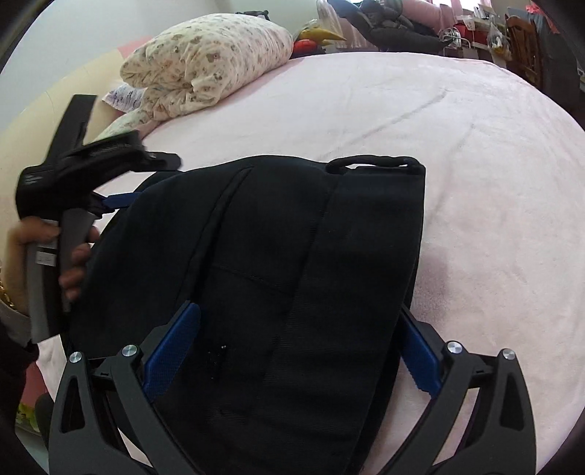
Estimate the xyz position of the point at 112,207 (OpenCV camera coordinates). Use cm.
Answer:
(-20.8, -3.6, 19.8)

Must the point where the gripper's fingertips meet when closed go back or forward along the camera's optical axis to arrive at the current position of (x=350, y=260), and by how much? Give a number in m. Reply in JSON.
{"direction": "back", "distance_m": 0.029}

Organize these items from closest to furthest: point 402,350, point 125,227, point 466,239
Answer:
point 402,350
point 466,239
point 125,227

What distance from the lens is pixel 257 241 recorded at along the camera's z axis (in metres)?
0.121

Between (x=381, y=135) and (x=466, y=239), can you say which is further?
(x=381, y=135)

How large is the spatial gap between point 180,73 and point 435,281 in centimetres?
78.6

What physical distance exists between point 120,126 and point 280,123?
639 mm

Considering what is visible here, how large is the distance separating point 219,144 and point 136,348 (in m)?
0.355

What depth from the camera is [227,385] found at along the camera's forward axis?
89mm

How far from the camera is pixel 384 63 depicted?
0.504 m

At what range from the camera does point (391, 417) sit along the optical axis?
0.079 m

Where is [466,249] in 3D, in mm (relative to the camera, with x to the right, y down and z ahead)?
(122, 8, 122)

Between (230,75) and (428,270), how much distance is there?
0.650 m

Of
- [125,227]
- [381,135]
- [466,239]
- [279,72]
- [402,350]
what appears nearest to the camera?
[402,350]

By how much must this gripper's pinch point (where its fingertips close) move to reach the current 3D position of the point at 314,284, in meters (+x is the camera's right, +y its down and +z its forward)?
(0.009, -0.015, -0.027)

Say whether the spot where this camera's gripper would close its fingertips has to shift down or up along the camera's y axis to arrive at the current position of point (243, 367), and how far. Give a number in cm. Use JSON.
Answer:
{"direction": "down", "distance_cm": 2.5}

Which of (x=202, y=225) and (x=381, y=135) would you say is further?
(x=381, y=135)

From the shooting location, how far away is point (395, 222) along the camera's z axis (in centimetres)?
9.9

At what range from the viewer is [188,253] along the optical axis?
5.09 inches

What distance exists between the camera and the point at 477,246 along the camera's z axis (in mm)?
120

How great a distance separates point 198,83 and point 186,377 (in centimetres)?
67.1

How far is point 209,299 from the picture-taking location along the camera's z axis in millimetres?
115

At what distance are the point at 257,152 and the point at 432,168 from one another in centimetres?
21.7

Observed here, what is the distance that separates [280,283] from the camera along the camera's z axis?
0.108 metres

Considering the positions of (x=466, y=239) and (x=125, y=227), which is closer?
(x=466, y=239)

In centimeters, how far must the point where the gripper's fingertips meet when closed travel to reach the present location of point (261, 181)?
7.5

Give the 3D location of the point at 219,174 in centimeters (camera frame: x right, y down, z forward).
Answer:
(-5.1, -4.5, 15.1)
